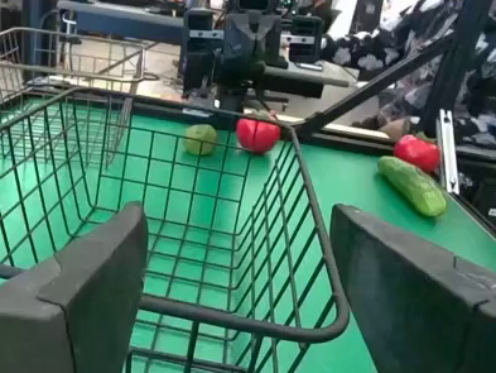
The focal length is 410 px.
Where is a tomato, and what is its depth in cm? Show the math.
Pixel: (415, 151)
Edge pixels: (398, 141), (438, 162)
Apparent size = √((438 - 398)² + (162 - 141)²) = 45 px
True size ≈ 6.9 cm
Depth = focal length · true size / apparent size = 410 · 6.9 / 45 = 62.9 cm
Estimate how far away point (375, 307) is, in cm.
8.3
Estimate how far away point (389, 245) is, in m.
0.079
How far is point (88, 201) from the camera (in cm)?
43.7
